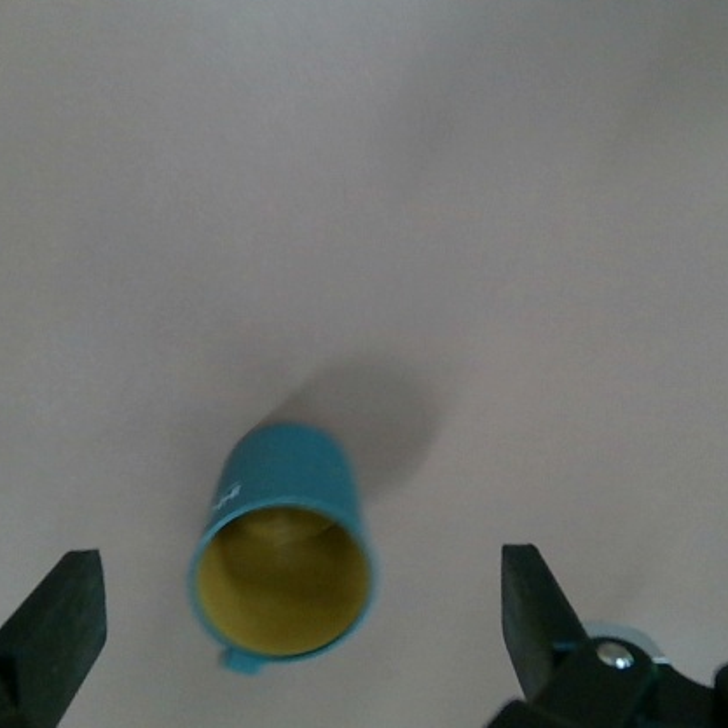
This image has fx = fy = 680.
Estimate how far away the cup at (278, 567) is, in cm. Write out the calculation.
Real size ~ 11.5 cm
Endpoints: (251, 432), (297, 656)
Size in pixels = sqrt((297 - 251)**2 + (656 - 432)**2) = 229 px
Depth = focal length * real size / size in pixels = 680 * 11.5 / 229 = 34.1 cm
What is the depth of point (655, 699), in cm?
9.7
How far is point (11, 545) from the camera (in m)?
0.377
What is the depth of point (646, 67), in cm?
35.4
